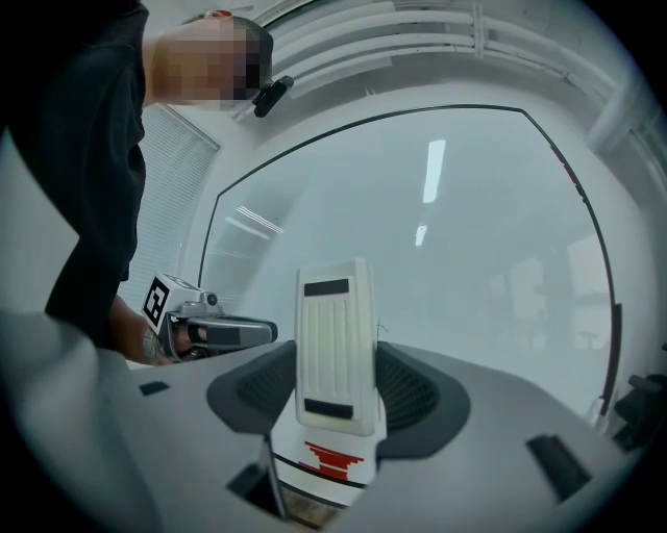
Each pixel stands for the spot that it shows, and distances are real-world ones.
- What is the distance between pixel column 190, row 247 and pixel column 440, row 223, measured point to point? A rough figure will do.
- 1137 millimetres
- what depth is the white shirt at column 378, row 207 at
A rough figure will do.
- This photo doesn't show any white shirt.
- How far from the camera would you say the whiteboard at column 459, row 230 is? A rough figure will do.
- 213 millimetres
